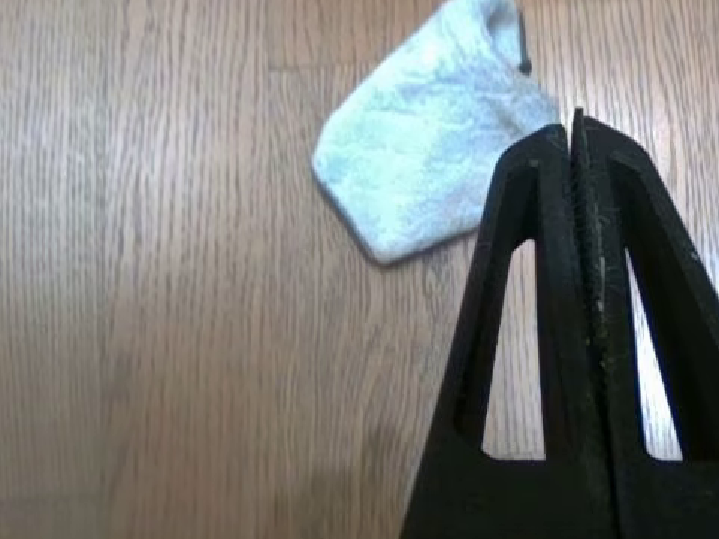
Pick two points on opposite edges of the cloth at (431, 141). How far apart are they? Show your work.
Real span ≈ 17.2 cm
Edges: (349, 224), (525, 48)
Span in the image = √((525 - 349)² + (224 - 48)²) = 249 px
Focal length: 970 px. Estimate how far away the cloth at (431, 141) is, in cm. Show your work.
Distance = focal length · real span / span in the image = 970 · 17.2 / 249 = 67.0 cm
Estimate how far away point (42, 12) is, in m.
0.739
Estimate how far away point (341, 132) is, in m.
0.667
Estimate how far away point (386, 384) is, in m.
0.651
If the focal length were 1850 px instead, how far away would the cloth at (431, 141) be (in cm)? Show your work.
Distance = focal length · real span / span in the image = 1850 · 17.2 / 249 = 127.8 cm
